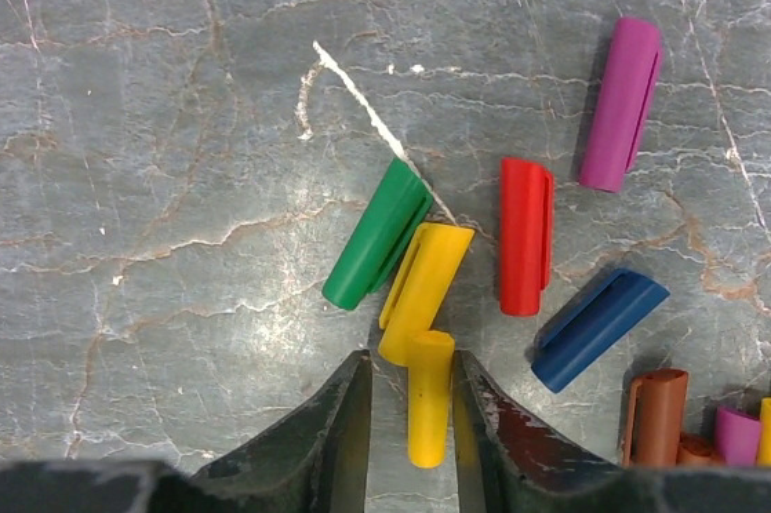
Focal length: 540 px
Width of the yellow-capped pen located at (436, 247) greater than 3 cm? No
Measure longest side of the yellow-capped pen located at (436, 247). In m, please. 0.040 m
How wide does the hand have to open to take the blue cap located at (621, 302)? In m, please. 0.014 m
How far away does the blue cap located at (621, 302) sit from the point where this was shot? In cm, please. 14.5 cm
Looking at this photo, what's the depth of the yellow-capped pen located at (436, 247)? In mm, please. 140 mm
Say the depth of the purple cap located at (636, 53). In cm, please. 13.2 cm
